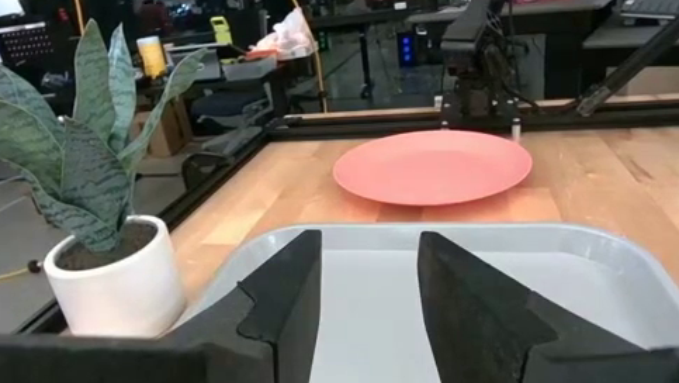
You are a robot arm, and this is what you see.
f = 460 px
Q1. Check whether the distance from the camera to pixel <290, 361> exceeds 0.034 m.
A1. yes

Q2. Order pixel <297, 382> and pixel <347, 35> by distance to the camera: which is closest?
A2. Pretty sure it's pixel <297, 382>.

Q3. Guess how far pixel <401, 82> is from the lens.
A3. Pixel <401, 82> sits about 3.35 m away.

Q4. Which sits closer to the camera, pixel <326, 2> or pixel <539, 330>, in this frame?
A4. Pixel <539, 330>, by the look of it.

Q5. Find the depth of pixel <177, 142>.
A5. I'd estimate 3.80 m.

Q6. For the log: distance between pixel <290, 361> and pixel <297, 382>?
A6. Looks like 0.01 m.

